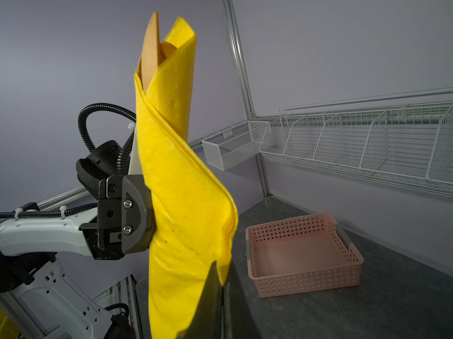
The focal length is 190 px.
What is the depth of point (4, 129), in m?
0.537
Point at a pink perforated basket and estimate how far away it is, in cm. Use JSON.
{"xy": [302, 255], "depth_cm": 63.1}
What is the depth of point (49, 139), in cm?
58.9
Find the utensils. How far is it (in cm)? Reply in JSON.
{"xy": [151, 53], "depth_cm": 11.5}
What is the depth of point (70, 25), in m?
0.579
